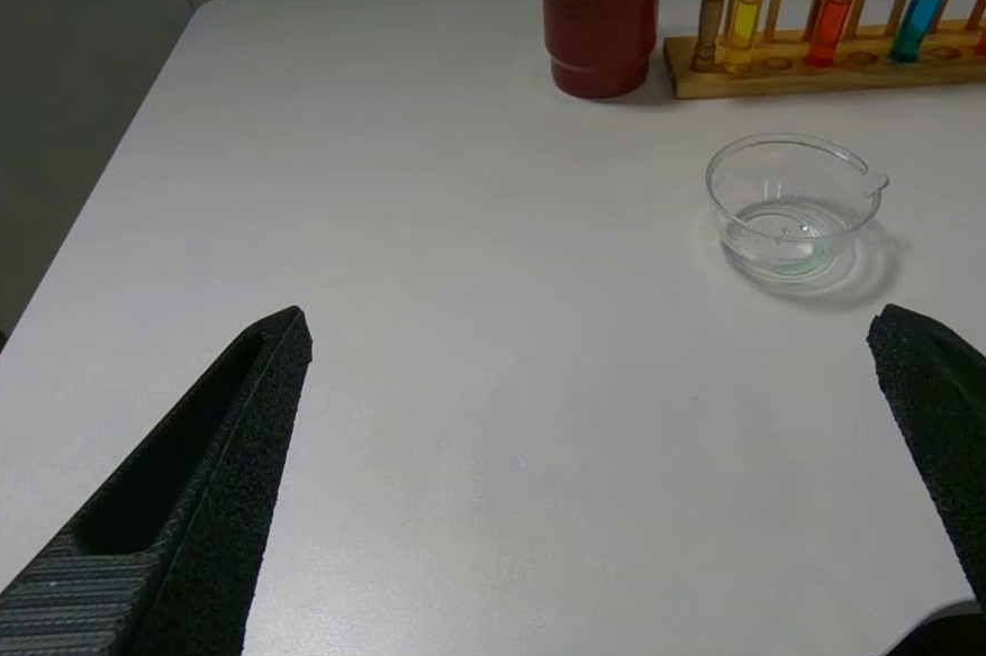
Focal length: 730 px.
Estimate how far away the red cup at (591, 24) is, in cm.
47.6
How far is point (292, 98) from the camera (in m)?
0.521
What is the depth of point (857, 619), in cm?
26.8
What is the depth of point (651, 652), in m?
0.265
